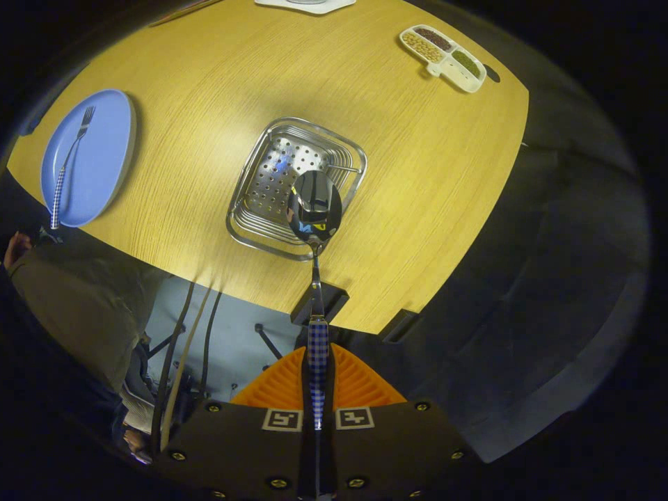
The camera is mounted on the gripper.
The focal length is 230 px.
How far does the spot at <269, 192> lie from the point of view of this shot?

23.7 cm

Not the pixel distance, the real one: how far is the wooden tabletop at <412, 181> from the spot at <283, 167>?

16.1 cm

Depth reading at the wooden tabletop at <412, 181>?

27.2 cm

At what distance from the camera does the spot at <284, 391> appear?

8.3 cm

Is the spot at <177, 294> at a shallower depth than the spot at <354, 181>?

No

